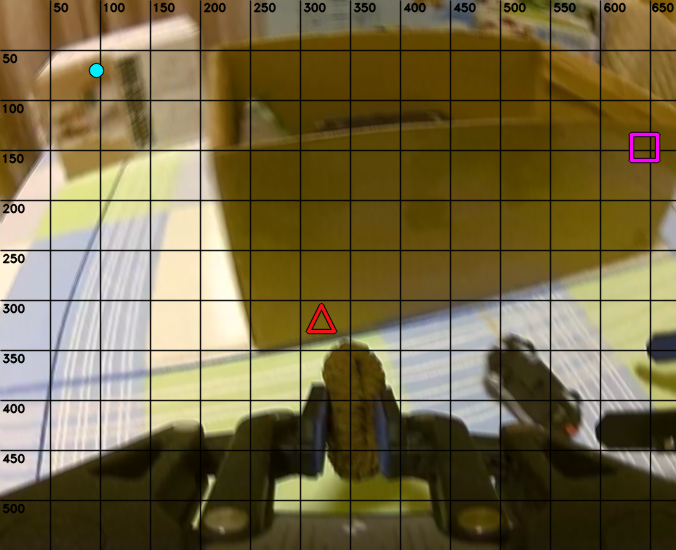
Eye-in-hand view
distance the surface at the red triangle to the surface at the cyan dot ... 14 inches
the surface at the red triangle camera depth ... 10 inches
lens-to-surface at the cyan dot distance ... 14 inches
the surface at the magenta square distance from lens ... 9 inches
